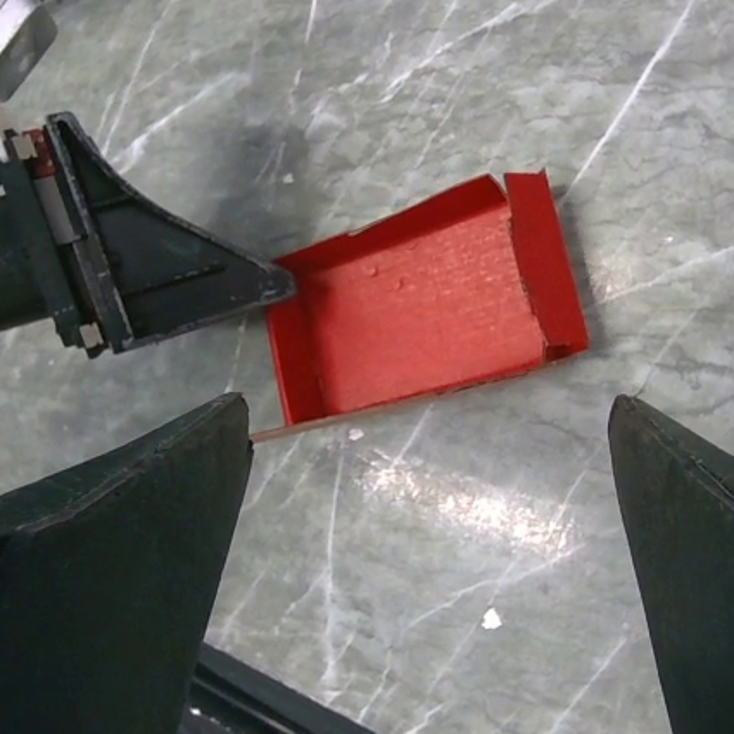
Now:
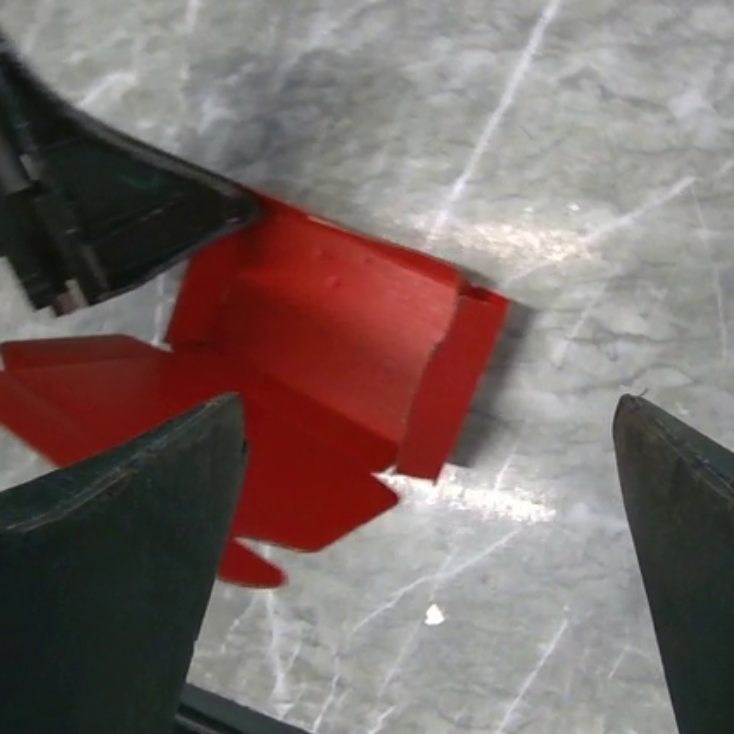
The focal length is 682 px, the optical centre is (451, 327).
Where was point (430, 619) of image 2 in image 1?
[487, 622]
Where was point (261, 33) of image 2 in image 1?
[376, 47]
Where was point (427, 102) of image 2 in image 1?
[532, 126]
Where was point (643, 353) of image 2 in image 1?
[725, 384]
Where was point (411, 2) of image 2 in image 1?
[525, 30]
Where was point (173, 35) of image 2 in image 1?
[290, 42]
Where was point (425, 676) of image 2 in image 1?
[476, 678]
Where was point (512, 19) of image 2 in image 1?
[623, 55]
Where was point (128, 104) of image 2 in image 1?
[240, 102]
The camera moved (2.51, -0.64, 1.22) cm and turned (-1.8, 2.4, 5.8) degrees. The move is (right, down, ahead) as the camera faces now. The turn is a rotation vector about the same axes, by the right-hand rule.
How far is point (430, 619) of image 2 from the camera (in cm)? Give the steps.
In image 1: (487, 622)
Lens distortion: small
Corrected for the turn = (487, 622) rotated by (1.8, -2.4, -5.8) degrees = (486, 593)
Disparity in x = 486 - 430 = 56 px
Pixels from centre = 486 - 451 = 35 px
Depth = (focal length * move right - pixels from centre * move ahead) / disparity = (682 * 2.51 - 35 * 1.22) / 56 = (1711.82 - 42.7) / 56 = 1669.12 / 56 = 29.8 cm
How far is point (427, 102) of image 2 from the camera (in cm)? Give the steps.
In image 1: (532, 126)
Lens distortion: small
Corrected for the turn = (532, 126) rotated by (1.8, -2.4, -5.8) degrees = (482, 97)
Disparity in x = 482 - 427 = 55 px
Pixels from centre = 482 - 451 = 31 px
Depth = (focal length * move right - pixels from centre * move ahead) / disparity = (682 * 2.51 - 31 * 1.22) / 55 = (1711.82 - 37.82) / 55 = 1674 / 55 = 30.4 cm
